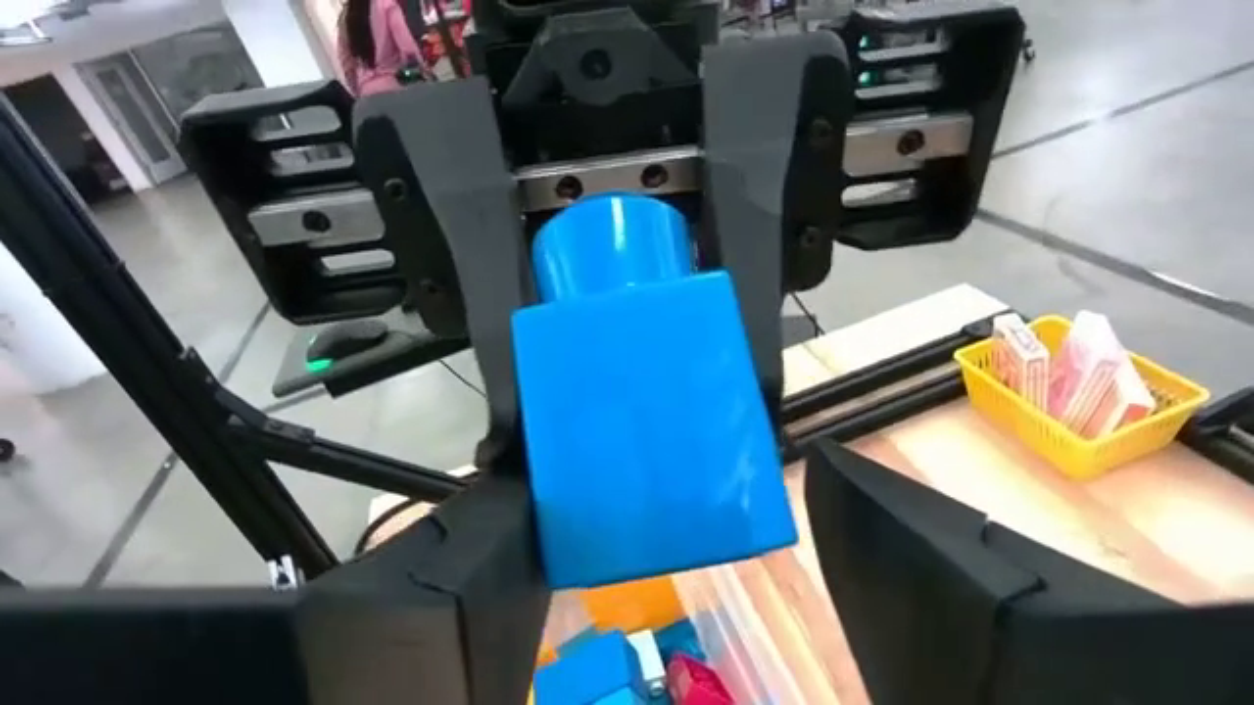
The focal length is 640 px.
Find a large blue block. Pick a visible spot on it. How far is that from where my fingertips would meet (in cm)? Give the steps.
Where the fingertips would meet: at (688, 465), depth: about 10.9 cm
Large blue block: at (659, 496), depth: about 8.3 cm
Forward = object depth - fingertip depth = 8.3 - 10.9 = -2.6 cm
Right of the fingertips: about -0.6 cm
Down from the fingertips: about 0.0 cm
Total distance = sqrt(forward^2 + right^2 + down^2) = sqrt((-2.6)^2 + (-0.6)^2 + 0.0^2) = 2.7 cm
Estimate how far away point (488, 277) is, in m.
0.11
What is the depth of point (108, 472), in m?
2.74
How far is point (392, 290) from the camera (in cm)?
16.9
